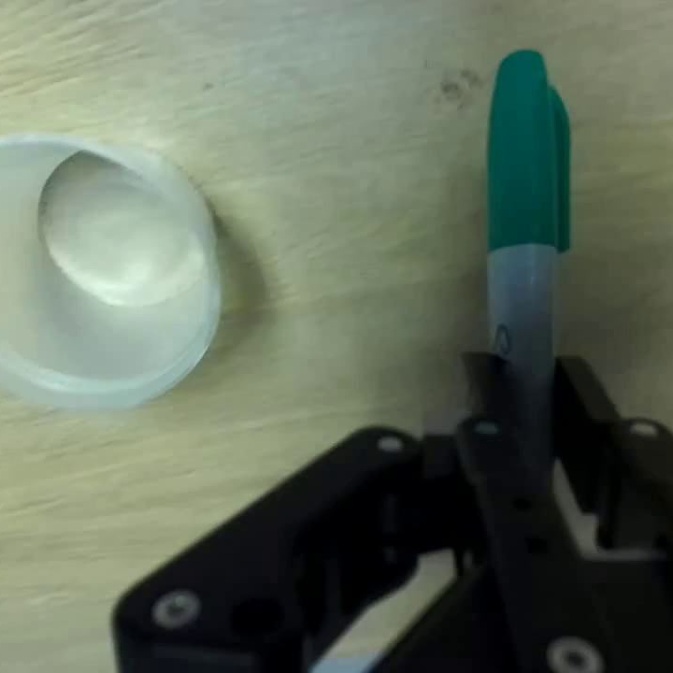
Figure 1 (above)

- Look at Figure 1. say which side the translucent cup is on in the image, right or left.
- Left
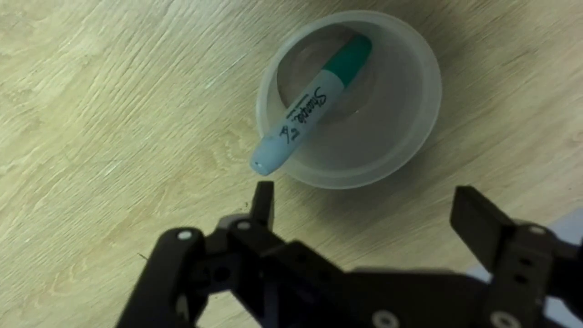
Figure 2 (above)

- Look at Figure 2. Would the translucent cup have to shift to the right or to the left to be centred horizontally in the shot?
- Left
